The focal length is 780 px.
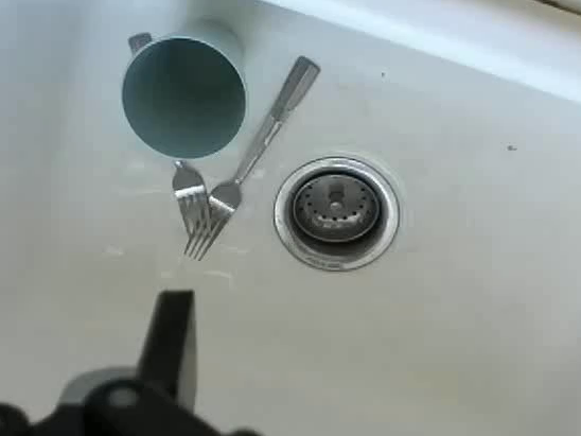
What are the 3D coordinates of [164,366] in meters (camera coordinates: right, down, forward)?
(-0.021, 0.024, 0.126)

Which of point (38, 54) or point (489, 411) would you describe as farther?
point (489, 411)

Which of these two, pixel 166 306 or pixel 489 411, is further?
pixel 489 411

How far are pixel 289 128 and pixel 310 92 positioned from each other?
28 millimetres

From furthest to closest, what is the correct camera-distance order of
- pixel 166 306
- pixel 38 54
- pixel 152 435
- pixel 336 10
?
pixel 38 54, pixel 336 10, pixel 166 306, pixel 152 435

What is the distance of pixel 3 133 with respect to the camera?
20.03 inches

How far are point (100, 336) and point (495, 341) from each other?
0.303m

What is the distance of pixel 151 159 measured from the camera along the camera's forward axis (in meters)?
0.550

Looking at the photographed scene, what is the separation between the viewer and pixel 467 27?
451 millimetres

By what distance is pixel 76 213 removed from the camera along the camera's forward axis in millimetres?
570

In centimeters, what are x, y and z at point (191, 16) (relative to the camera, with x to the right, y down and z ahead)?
(-6.5, -13.2, 51.0)

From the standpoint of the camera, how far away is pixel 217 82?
48.9 centimetres

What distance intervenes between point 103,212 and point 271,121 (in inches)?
5.71

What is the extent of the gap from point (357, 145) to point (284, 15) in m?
0.100

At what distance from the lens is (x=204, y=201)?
1.815 feet

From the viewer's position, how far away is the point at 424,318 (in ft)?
1.914

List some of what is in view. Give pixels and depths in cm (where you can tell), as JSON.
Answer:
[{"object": "similar cup", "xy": [182, 94]}, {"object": "drain", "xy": [335, 212], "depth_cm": 55.3}]

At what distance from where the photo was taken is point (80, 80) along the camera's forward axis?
20.96 inches
